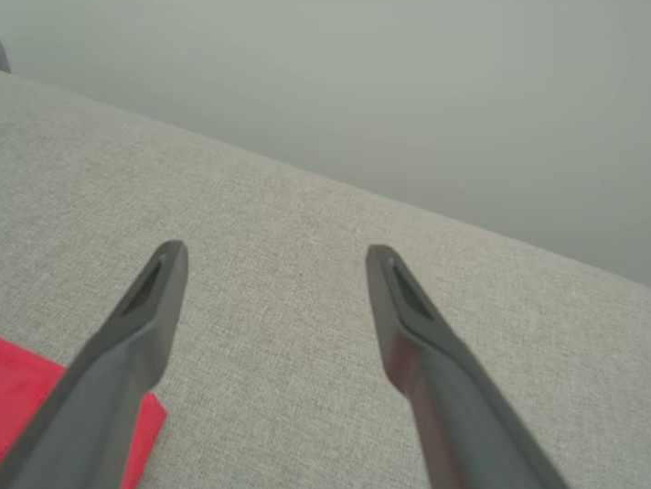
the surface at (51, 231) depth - 12.1 in
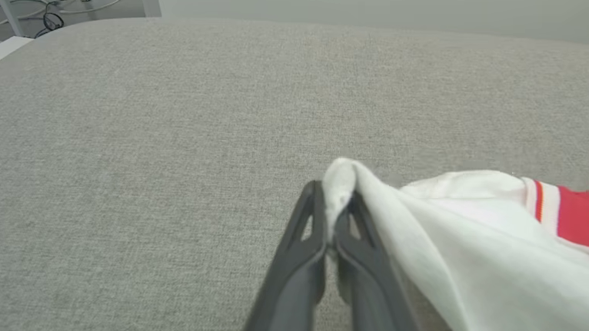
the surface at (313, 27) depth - 16.0 in
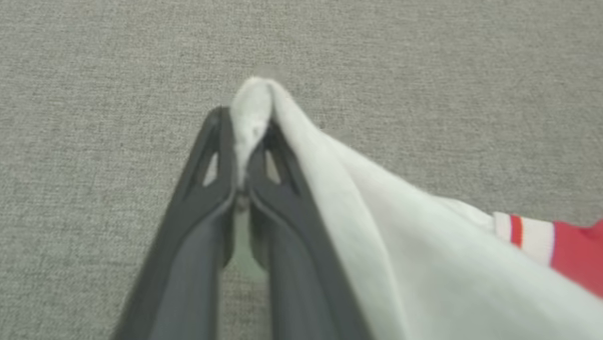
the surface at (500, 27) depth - 10.5 in
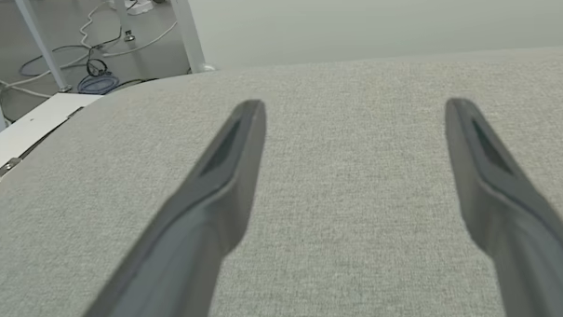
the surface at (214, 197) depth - 3.2 in
